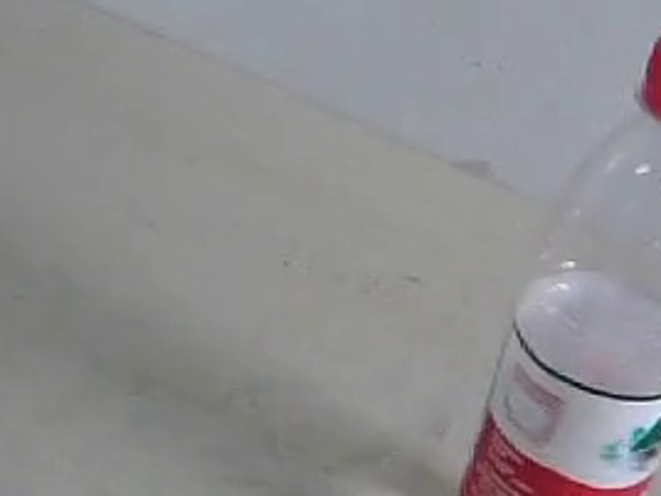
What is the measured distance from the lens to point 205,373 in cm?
53.2

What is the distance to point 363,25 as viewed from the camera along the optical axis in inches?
27.52

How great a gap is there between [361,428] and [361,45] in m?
0.27

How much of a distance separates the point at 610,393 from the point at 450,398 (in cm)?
18.2

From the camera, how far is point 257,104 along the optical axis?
73.5cm

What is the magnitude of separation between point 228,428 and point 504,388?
152 millimetres

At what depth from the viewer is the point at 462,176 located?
0.71m

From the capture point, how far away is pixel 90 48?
0.75 m

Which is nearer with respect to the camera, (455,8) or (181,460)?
(181,460)

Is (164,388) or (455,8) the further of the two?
(455,8)

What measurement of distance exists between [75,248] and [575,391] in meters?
0.30

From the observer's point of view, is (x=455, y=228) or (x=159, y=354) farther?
(x=455, y=228)

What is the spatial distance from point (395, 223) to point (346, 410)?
0.514 feet

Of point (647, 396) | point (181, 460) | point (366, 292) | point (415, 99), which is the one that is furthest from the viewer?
point (415, 99)

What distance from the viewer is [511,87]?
0.67 m

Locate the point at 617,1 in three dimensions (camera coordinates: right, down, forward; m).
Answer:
(0.146, -0.126, 0.615)

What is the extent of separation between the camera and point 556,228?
0.37 metres

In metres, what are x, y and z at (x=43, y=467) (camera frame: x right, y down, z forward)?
(-0.108, 0.083, 0.475)

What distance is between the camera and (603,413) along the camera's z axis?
370 mm

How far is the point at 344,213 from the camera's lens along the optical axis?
65.7 cm

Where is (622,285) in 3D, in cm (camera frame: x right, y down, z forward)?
(8.8, 1.1, 36.1)

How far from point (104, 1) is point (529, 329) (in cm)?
48.5

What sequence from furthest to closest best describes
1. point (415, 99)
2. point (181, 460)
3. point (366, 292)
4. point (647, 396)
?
point (415, 99) → point (366, 292) → point (181, 460) → point (647, 396)
